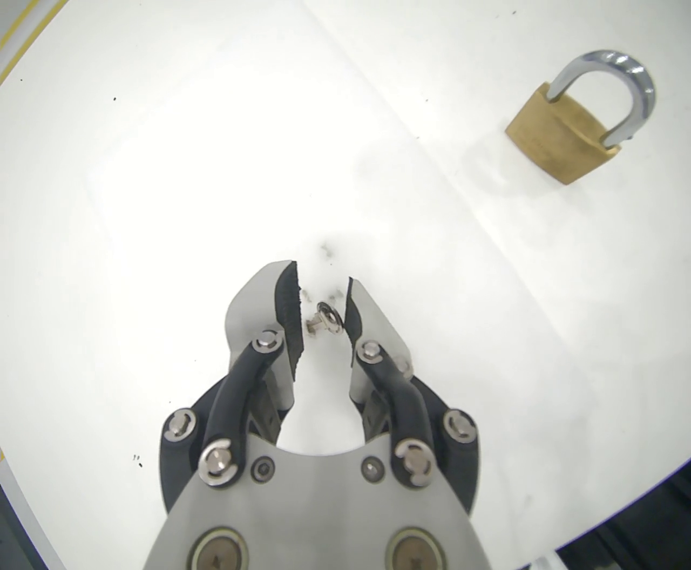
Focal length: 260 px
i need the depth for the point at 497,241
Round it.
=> around 14 centimetres
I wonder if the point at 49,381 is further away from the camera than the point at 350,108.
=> yes
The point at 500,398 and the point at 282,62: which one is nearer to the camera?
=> the point at 500,398
